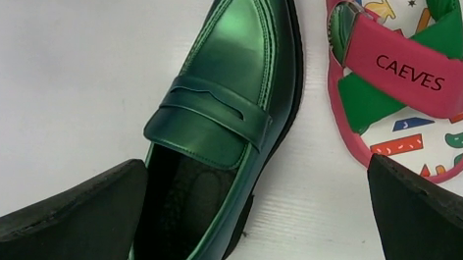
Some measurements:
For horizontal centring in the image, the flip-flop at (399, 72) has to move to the left.
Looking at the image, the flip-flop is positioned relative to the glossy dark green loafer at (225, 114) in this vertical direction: up.
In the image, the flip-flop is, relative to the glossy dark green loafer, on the right.
